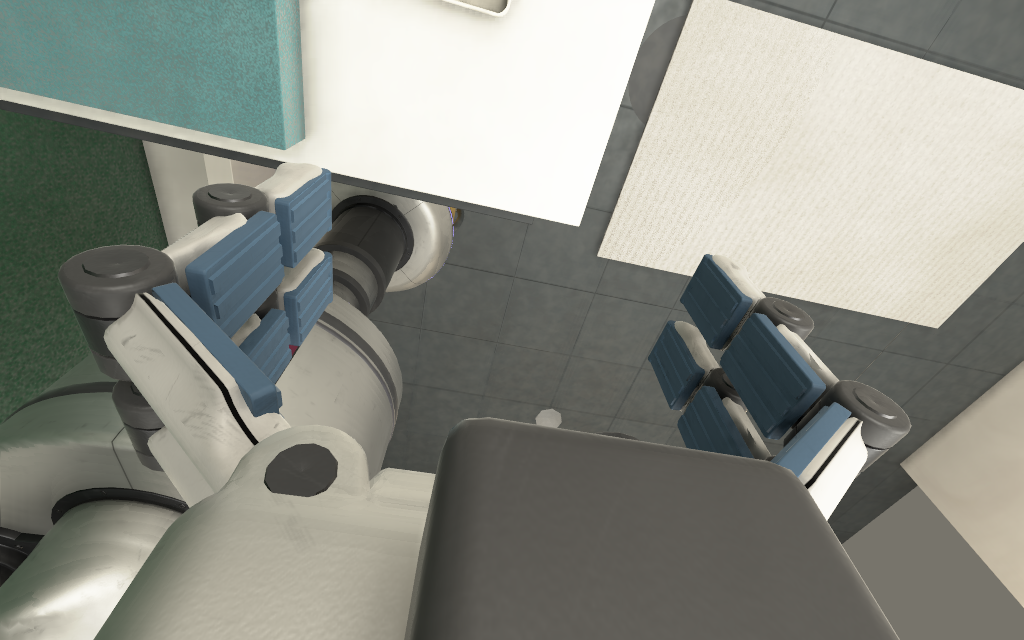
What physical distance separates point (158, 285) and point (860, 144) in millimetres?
1660

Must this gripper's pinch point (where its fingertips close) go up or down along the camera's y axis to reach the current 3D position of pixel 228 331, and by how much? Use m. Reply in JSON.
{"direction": "down", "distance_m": 0.017}

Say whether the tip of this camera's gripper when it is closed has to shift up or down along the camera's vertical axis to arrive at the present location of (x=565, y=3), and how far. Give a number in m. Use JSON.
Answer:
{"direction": "up", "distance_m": 0.268}

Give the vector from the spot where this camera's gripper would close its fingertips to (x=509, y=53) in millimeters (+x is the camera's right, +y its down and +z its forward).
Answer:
(-2, -237, 258)

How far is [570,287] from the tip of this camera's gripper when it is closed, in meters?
1.412

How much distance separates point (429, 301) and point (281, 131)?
1.185 m

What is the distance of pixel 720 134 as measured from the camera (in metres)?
1.228

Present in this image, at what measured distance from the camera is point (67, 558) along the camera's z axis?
1.016 ft

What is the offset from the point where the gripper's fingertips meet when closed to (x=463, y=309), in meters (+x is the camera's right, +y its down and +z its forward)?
(-0.180, -0.024, 1.448)

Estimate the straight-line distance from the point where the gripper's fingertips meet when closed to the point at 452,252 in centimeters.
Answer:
134.7

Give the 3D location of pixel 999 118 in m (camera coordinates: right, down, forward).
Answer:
(1.361, -0.563, 1.201)

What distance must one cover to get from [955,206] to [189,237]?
195.3 cm

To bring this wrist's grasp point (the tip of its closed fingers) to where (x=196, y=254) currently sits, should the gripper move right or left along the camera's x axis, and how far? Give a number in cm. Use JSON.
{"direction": "left", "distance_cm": 6.2}

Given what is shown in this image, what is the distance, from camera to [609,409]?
6.235 feet

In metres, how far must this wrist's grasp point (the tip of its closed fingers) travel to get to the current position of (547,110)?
0.350

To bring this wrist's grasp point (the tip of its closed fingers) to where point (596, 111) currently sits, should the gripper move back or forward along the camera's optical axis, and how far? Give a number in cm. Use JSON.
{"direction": "forward", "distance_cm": 28.7}

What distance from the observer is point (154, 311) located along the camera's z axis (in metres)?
0.067

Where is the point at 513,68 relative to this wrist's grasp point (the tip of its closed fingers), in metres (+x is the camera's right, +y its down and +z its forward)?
(0.001, -0.227, 0.266)

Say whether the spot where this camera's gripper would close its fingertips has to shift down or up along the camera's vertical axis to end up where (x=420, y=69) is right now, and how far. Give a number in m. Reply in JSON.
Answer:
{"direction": "up", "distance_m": 0.227}

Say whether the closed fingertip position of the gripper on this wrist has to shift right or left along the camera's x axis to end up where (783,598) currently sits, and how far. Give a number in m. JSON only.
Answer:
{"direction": "right", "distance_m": 0.017}
